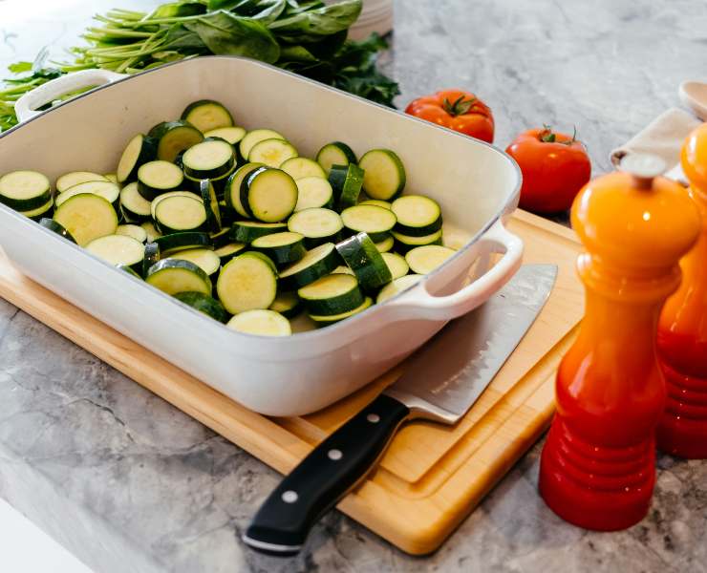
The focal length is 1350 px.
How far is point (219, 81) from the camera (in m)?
1.087
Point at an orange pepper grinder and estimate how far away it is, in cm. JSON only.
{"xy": [616, 347], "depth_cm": 71.9}
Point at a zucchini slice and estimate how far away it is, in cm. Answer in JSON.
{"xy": [178, 277], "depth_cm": 86.2}
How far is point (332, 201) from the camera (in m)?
0.981
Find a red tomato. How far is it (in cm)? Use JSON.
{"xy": [456, 113], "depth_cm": 119.4}
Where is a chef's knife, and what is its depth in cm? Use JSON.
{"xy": [400, 402], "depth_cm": 81.0}
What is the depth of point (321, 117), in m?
1.045
